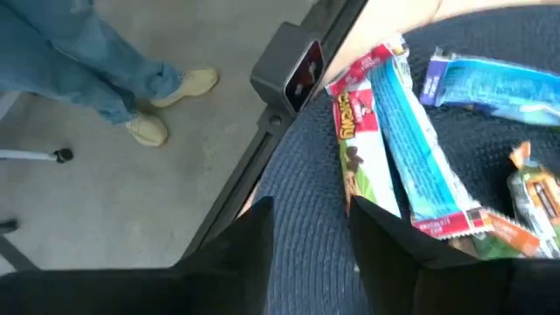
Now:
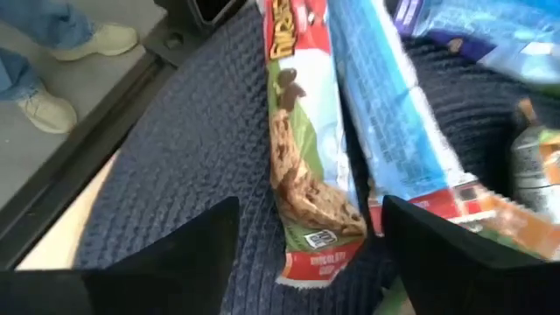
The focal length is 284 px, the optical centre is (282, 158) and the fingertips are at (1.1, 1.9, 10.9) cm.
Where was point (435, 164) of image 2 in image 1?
[450, 198]
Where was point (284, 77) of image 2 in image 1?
[350, 152]
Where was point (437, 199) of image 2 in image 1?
[454, 219]
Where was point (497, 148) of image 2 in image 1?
[504, 178]
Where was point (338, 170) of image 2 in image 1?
[386, 203]
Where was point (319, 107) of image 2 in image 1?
[373, 167]
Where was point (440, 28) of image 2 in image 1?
[454, 101]
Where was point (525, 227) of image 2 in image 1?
[516, 235]
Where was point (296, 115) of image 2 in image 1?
[359, 174]
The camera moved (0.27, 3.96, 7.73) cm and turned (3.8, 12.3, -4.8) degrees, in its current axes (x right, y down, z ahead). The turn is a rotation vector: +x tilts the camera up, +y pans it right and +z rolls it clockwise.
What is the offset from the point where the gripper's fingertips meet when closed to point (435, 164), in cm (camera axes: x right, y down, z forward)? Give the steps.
Same point in image 1: (450, 198)
Lens distortion: small
Corrected for the turn = (450, 198) rotated by (-3.8, -12.3, 4.8) degrees = (373, 223)
Disparity in x = 373 - 435 = -62 px
Pixels from centre = 373 - 282 = 91 px
Depth = (focal length · move right - pixels from centre · move ahead) / disparity = (284 · 0.27 - 91 · 7.73) / (-62) = (76.68 - 703.43) / (-62) = -626.75 / (-62) = 10.1 cm
Right of the camera = (x - centre x) · depth / focal length = (435 - 282) · 10.1 / 284 = 5.4 cm
Down from the camera = (y - centre y) · depth / focal length = (164 - 158) · 10.1 / 284 = 0.2 cm
From the fingertips = (right, down, depth) - fingertips = (5.4, 0.2, 10.1) - (1.1, 1.9, 10.9) = (4.3, -1.7, -0.8) cm
Between the fingers? no
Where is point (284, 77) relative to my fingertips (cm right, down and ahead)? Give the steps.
Same point in image 1: (350, 152)
Lens distortion: small
Corrected for the turn = (350, 152) rotated by (-3.8, -12.3, 4.8) degrees = (287, 174)
Disparity in y = 174 - 77 = 97 px
Pixels from centre = 174 - 158 = 16 px
Depth = (focal length · move down - pixels from centre · move ahead) / disparity = (284 · 3.96 - 16 · 7.73) / 97 = (1124.64 - 123.68) / 97 = 1000.96 / 97 = 10.3 cm
Right of the camera = (x - centre x) · depth / focal length = (284 - 282) · 10.3 / 284 = 0.1 cm
Down from the camera = (y - centre y) · depth / focal length = (77 - 158) · 10.3 / 284 = -2.9 cm
From the fingertips = (right, down, depth) - fingertips = (0.1, -2.9, 10.3) - (1.1, 1.9, 10.9) = (-1.0, -4.8, -0.6) cm
Between the fingers? no
